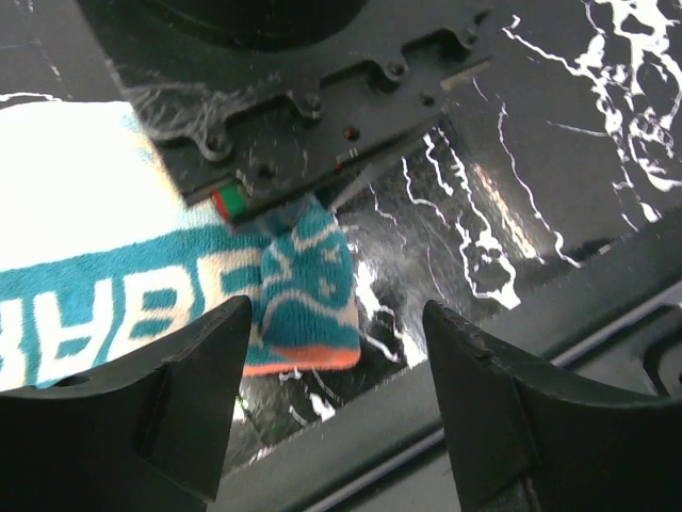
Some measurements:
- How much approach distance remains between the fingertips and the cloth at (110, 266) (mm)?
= 31
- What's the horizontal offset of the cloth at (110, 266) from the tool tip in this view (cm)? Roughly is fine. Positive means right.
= -10
